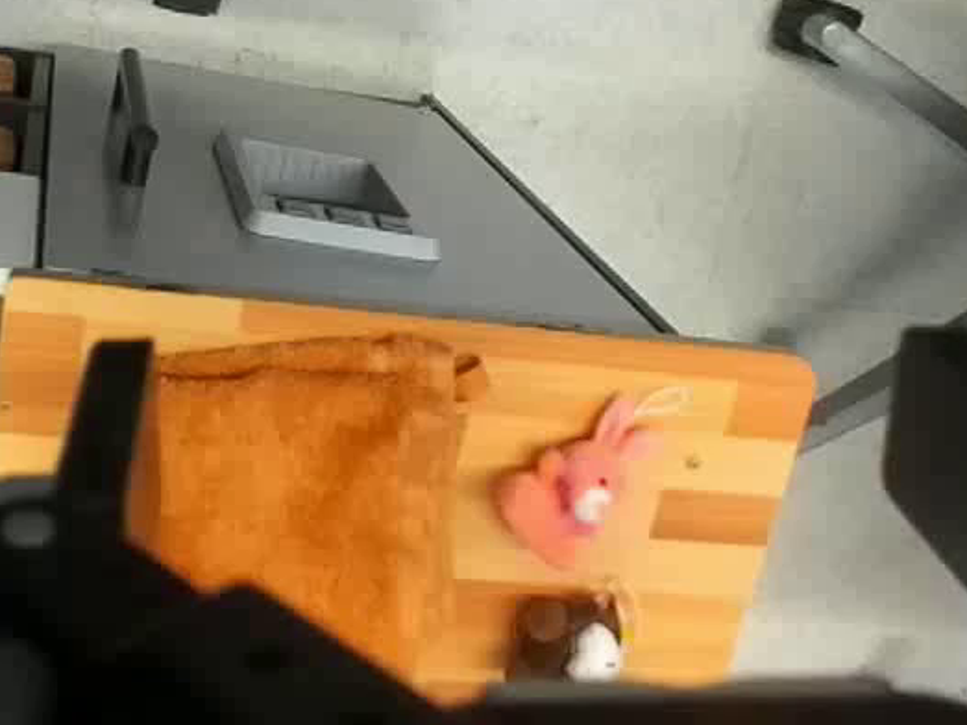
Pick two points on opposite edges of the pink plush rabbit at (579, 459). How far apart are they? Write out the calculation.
Actual size: about 8.8 cm
Opposite edges: (524, 542), (624, 395)
Size in the image = sqrt((624 - 524)^2 + (542 - 395)^2) = 178 px
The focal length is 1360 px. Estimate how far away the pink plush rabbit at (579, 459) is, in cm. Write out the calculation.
Distance = focal length * actual size / size in the image = 1360 * 8.8 / 178 = 67.2 cm
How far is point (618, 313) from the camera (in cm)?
69.5
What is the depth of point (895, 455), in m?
0.16
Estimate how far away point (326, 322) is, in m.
0.62
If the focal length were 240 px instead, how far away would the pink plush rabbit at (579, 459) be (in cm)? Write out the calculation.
Distance = focal length * actual size / size in the image = 240 * 8.8 / 178 = 11.9 cm
